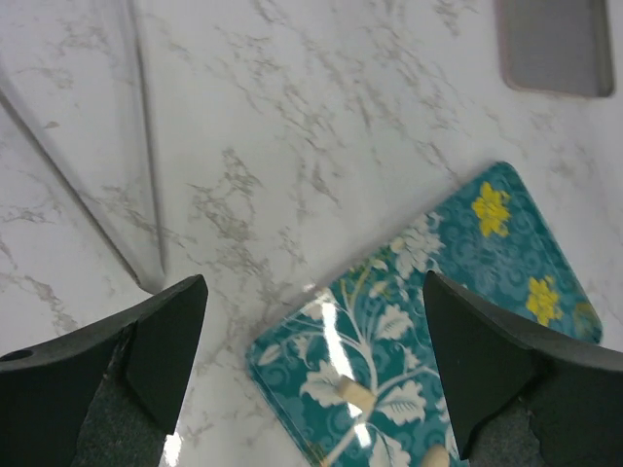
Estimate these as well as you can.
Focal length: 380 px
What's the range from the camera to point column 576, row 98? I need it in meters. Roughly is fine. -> Approx. 0.51 meters.
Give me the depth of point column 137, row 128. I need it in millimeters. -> Approx. 346 millimeters.
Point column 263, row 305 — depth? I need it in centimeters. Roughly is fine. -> Approx. 37 centimeters.
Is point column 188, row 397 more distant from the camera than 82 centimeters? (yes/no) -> No.
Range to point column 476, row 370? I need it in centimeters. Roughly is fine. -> Approx. 10 centimeters.
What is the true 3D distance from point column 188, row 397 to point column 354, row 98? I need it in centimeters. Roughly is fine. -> Approx. 34 centimeters.
